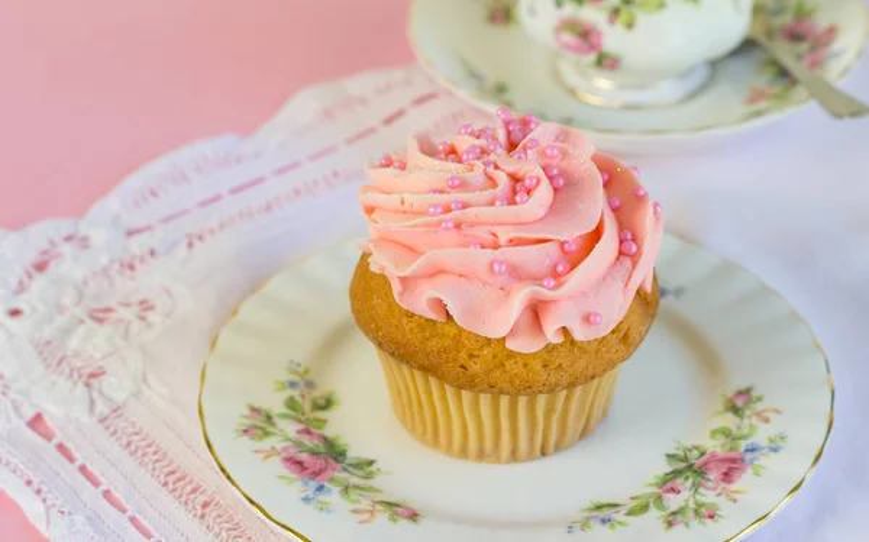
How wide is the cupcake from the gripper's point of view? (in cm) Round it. 7 cm wide.
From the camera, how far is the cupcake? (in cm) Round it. About 36 cm from the camera.
